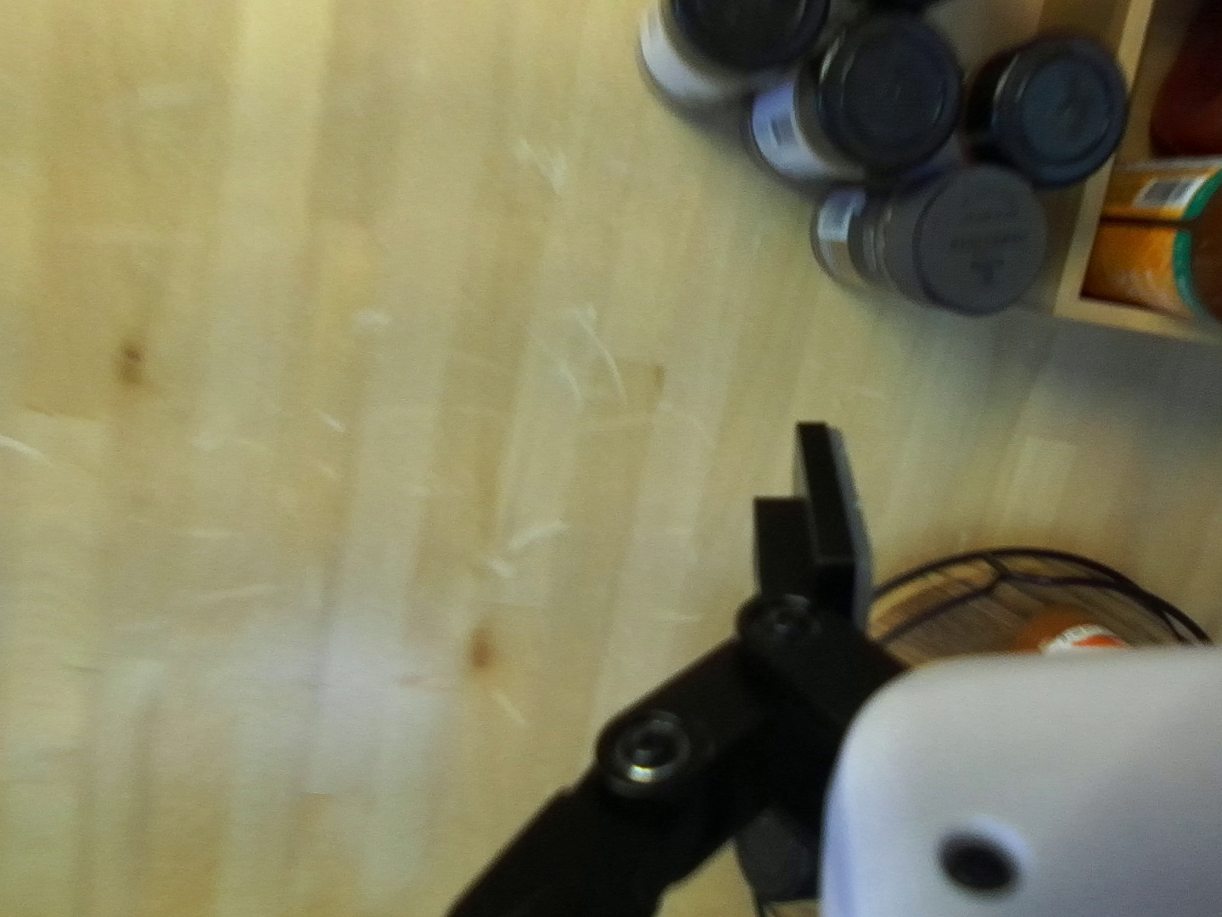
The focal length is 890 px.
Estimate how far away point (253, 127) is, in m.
0.317
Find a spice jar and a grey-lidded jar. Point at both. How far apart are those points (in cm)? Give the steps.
Spice jar: pixel (1045, 109), depth ≈ 26.1 cm
Grey-lidded jar: pixel (937, 240), depth ≈ 25.9 cm
Difference across the image ≈ 5.0 cm
Depth difference = 26.1 − 25.9 = 0.2 cm
Total distance = √(difference across the image² + depth difference²) = √(5.0² + 0.2²) = 5.0 cm
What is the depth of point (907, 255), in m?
0.265
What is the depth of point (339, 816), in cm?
38.6
